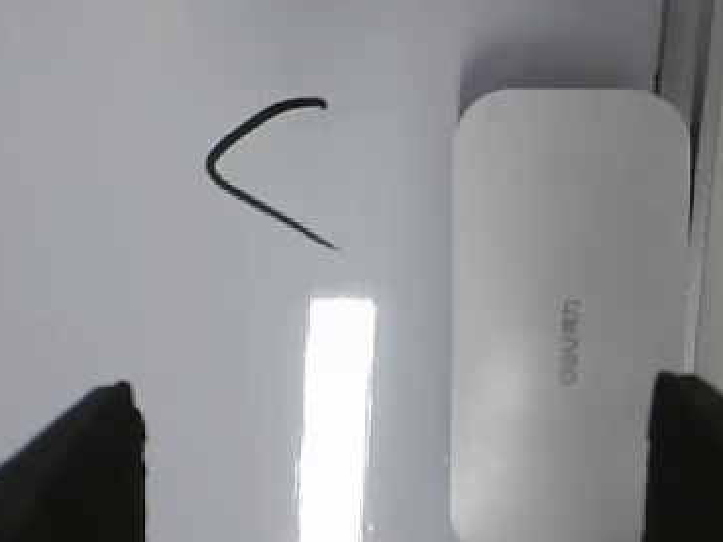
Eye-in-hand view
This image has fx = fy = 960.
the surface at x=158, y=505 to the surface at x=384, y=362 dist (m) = 0.084
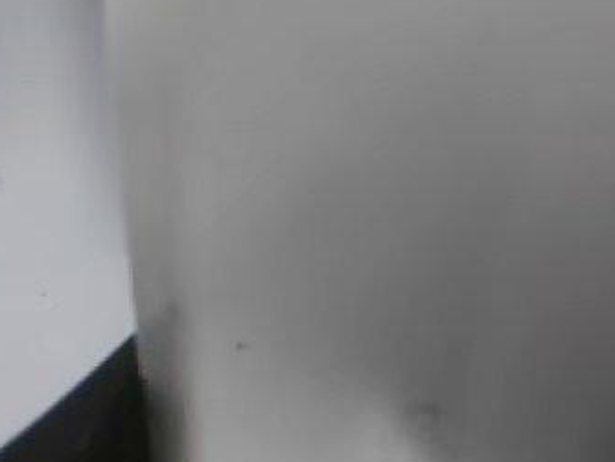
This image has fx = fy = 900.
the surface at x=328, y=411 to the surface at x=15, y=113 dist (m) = 0.065
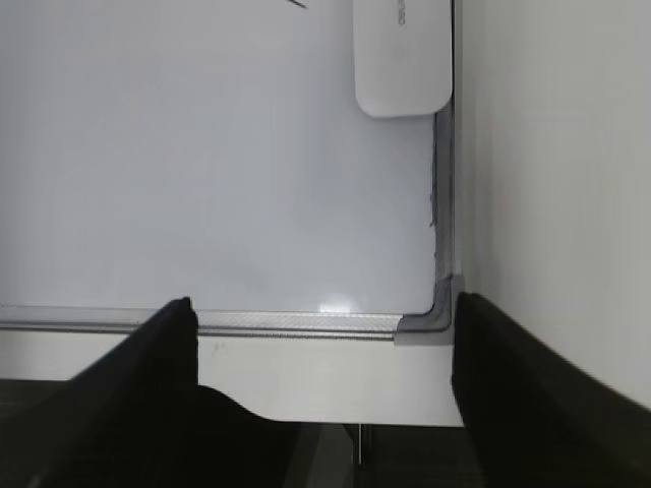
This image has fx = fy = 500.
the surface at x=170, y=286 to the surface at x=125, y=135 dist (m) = 0.114
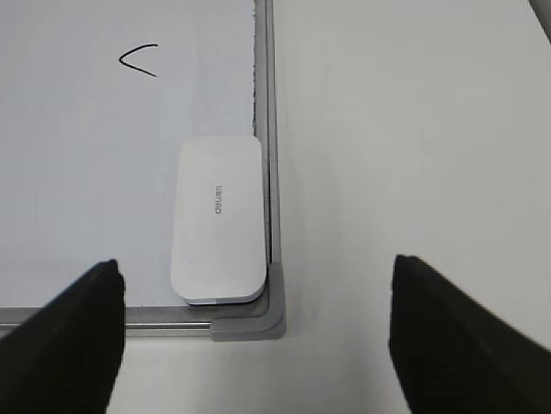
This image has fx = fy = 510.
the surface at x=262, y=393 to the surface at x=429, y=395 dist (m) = 0.232
